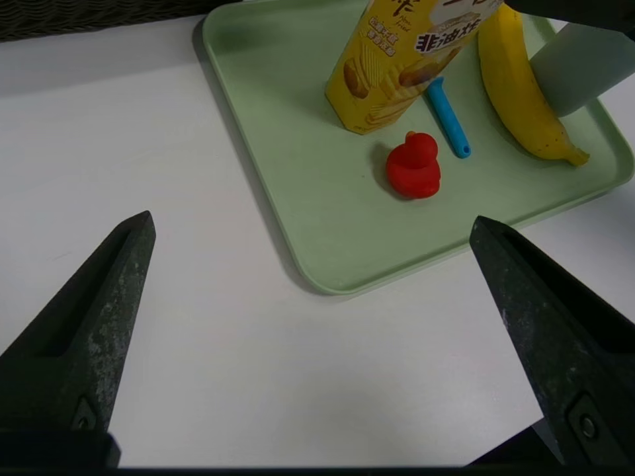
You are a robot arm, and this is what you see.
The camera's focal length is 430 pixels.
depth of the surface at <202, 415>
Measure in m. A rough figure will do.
0.27 metres.
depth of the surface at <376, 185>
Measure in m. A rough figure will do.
0.36 metres.
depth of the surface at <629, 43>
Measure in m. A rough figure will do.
0.35 metres.
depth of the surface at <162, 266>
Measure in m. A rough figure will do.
0.29 metres.
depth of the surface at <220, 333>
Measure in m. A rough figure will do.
0.29 metres.
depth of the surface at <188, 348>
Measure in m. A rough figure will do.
0.28 metres.
